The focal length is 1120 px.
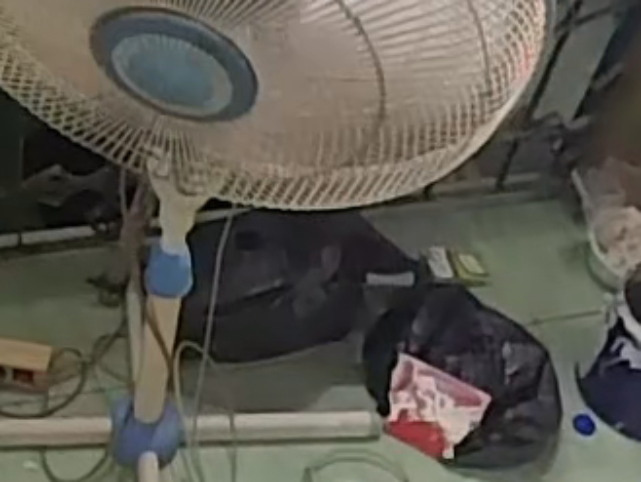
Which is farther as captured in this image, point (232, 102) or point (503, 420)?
point (503, 420)

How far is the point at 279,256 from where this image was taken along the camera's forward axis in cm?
146.9

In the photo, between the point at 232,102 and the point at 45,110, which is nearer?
the point at 232,102

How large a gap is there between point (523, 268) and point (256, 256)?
1.738 ft

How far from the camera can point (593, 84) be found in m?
1.848

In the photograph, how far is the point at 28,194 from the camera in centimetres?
144.1

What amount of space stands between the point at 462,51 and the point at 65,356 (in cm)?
89.3

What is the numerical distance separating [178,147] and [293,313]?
0.688 metres

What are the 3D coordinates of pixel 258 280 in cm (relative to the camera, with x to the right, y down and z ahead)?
(-8.2, 5.0, 146.2)

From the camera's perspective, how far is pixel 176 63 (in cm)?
69.6

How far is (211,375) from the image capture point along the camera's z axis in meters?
1.487

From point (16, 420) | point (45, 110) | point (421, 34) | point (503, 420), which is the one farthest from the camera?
point (503, 420)

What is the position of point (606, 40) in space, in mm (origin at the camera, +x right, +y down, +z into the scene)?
(443, -315, 1802)

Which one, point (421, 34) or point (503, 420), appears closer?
point (421, 34)

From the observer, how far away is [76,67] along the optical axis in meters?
0.773

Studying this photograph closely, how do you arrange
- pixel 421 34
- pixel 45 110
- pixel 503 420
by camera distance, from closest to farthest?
pixel 421 34 < pixel 45 110 < pixel 503 420

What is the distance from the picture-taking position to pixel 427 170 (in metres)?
0.853

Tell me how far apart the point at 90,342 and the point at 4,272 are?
0.157m

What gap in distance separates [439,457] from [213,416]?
0.317 m

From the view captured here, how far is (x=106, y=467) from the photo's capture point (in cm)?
140.5

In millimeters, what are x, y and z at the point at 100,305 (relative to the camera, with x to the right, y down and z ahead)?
(-309, 91, 1561)

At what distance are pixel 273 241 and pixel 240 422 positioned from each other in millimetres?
244

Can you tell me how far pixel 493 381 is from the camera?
1.552 m
